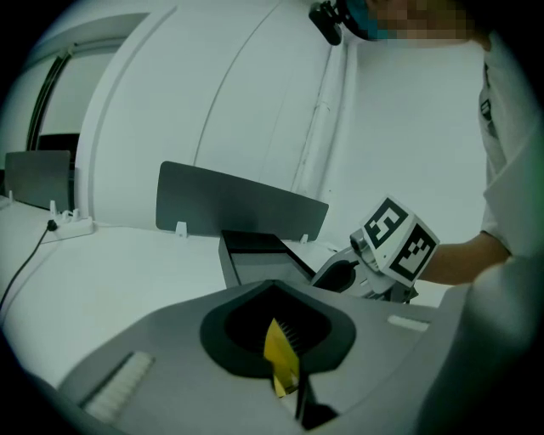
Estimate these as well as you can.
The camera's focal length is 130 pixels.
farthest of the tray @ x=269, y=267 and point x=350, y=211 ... point x=350, y=211
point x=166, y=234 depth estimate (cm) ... 38.7
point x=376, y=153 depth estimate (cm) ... 68.9
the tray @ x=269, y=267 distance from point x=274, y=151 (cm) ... 54.2
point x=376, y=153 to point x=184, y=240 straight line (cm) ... 119.5
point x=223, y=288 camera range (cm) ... 26.8
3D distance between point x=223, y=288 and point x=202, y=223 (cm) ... 26.8
